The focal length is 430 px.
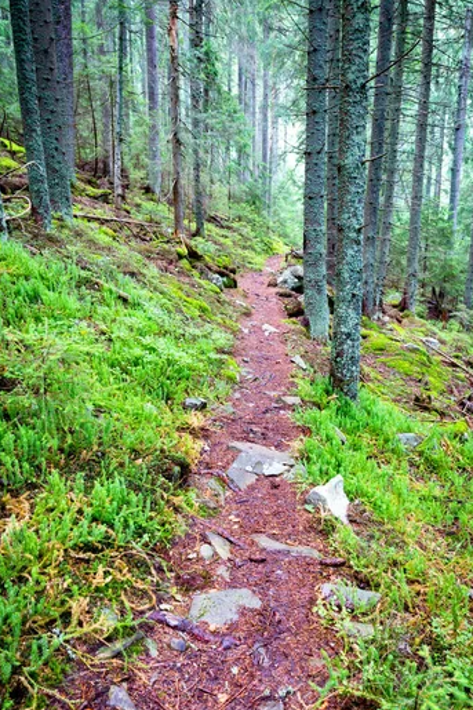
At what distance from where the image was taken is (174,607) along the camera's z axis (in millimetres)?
2742

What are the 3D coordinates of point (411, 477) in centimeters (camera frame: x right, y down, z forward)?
(197, 139, 486)

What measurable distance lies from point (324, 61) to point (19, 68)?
556 centimetres

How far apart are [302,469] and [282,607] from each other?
176cm

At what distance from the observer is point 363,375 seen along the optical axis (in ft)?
27.1

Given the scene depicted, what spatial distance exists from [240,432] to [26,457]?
8.37 ft

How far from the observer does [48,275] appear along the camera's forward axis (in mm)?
5969

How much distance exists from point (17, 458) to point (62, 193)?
24.3ft

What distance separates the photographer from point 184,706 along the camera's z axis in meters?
2.16

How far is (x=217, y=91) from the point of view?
14547 millimetres

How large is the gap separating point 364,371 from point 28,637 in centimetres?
738

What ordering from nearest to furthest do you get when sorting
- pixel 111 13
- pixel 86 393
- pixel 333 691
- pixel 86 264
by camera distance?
1. pixel 333 691
2. pixel 86 393
3. pixel 86 264
4. pixel 111 13

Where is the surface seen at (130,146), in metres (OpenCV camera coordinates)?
(-4.98, -9.74, 20.54)

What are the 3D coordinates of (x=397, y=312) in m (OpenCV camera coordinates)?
(5.69, -1.50, 15.38)

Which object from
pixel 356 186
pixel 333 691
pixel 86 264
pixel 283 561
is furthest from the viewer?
pixel 86 264

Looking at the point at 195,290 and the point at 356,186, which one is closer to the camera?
the point at 356,186

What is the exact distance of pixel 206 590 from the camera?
9.64ft

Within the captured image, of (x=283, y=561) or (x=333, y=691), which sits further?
(x=283, y=561)

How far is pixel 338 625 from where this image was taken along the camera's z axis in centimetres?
264

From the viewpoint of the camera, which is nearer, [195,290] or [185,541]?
[185,541]

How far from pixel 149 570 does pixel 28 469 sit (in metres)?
1.17

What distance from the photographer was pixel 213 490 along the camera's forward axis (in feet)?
13.3

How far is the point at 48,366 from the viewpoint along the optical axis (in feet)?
12.9
